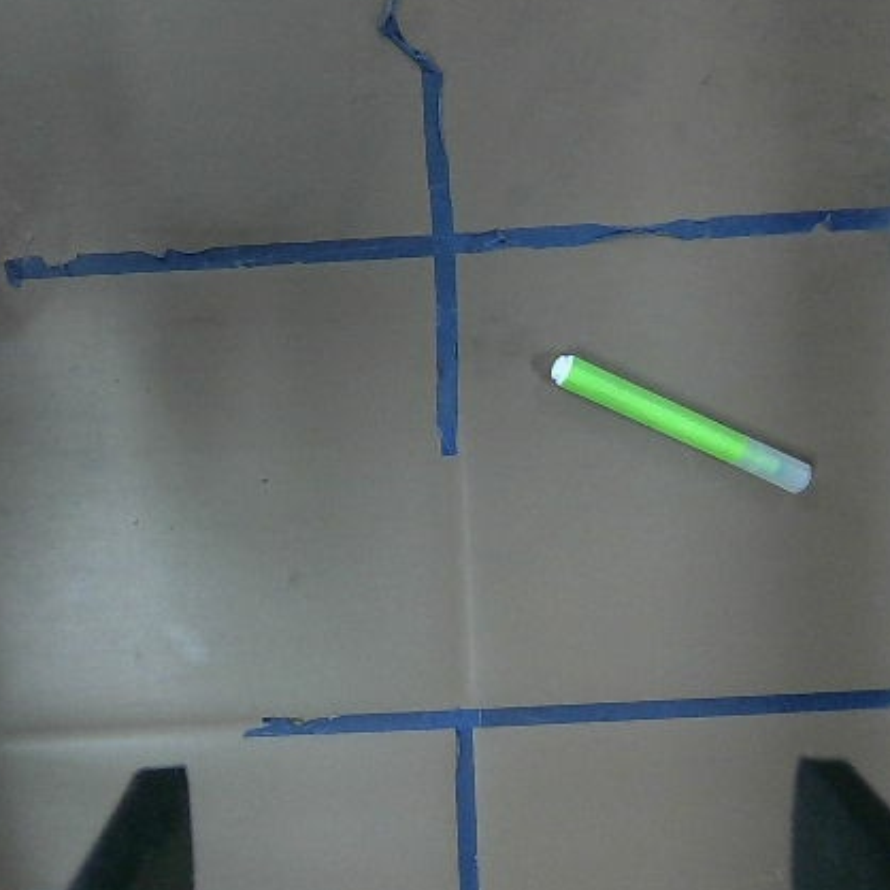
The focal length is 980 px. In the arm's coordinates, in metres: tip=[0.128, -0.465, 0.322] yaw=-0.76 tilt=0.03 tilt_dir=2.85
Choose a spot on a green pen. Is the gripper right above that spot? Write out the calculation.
Green pen: at (575, 375)
Spot straight below the gripper: (455, 477)
Error right in the picture ≈ 0.057 m
Error up in the picture ≈ 0.050 m
Picture right, in the arm's axes = (cos(yaw), sin(yaw)) = (cos(-0.76), sin(-0.76)) = (0.725, -0.689)
Picture up, in the arm's axes = (-sin(yaw), cos(yaw)) = (0.689, 0.725)
Move = error right * picture right + error up * picture up = 0.057 * (0.725, -0.689) + 0.050 * (0.689, 0.725) = (0.076, -0.003) m
Goal = tip + move = (0.128, -0.465) + (0.076, -0.003) = (0.204, -0.468) m
Length of the move = sqrt(0.076^2 + (-0.003)^2) = 0.076 m
Lined up (within 0.02 m)? 0.076 >= 0.02, so no
